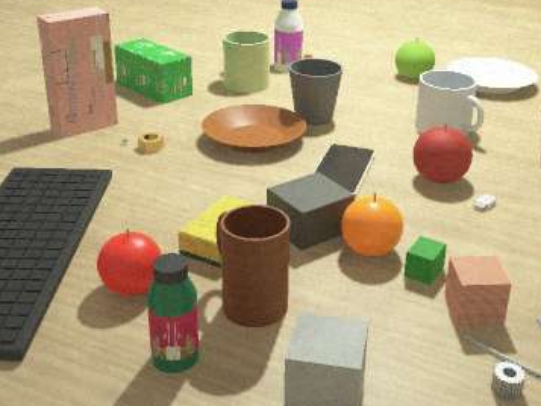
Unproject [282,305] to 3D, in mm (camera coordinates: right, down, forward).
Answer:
(13, 100, 760)

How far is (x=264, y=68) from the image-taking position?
1.293 meters

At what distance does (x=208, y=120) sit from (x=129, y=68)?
0.765 feet

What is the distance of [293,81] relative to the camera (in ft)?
3.795

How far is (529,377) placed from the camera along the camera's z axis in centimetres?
69.3

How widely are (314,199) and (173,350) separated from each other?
10.55 inches

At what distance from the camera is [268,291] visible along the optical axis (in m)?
0.738

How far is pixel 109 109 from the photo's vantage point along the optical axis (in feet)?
3.800

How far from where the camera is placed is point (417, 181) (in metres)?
1.023

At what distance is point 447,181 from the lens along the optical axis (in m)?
0.994

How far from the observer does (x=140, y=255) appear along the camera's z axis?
77.0 cm

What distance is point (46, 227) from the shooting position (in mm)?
882

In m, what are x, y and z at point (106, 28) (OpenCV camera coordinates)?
(-0.238, -0.256, 1.098)

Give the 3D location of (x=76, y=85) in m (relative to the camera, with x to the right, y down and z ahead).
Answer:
(-0.282, -0.172, 1.107)
